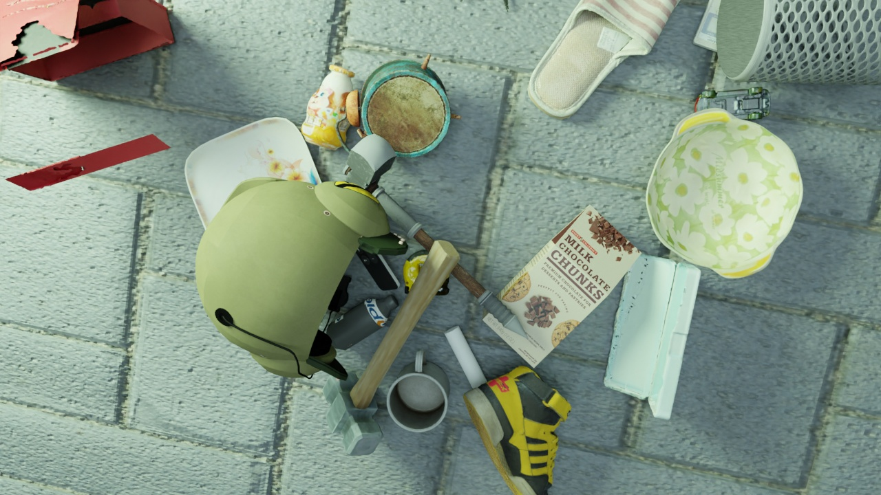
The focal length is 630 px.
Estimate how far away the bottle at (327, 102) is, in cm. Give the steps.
Edge pixels: (342, 67), (320, 147)
Actual span across the view ~ 11.3 cm
Span in the image = sqrt((342 - 320)**2 + (147 - 67)**2) = 83 px
Depth = focal length * actual span / span in the image = 630 * 11.3 / 83 = 85.8 cm
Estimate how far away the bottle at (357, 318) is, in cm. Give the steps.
Edge pixels: (331, 340), (397, 300)
Actual span across the view ~ 11.0 cm
Span in the image = sqrt((397 - 331)**2 + (340 - 300)**2) = 77 px
Depth = focal length * actual span / span in the image = 630 * 11.0 / 77 = 90.0 cm
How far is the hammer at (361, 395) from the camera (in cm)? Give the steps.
Edge pixels: (440, 241), (348, 454)
Actual span across the view ~ 30.4 cm
Span in the image = sqrt((440 - 348)**2 + (454 - 241)**2) = 232 px
Depth = focal length * actual span / span in the image = 630 * 30.4 / 232 = 82.6 cm
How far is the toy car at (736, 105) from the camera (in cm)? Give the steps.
Edge pixels: (694, 106), (769, 102)
Actual span across the view ~ 9.8 cm
Span in the image = sqrt((769 - 694)**2 + (106 - 102)**2) = 75 px
Depth = focal length * actual span / span in the image = 630 * 9.8 / 75 = 82.3 cm
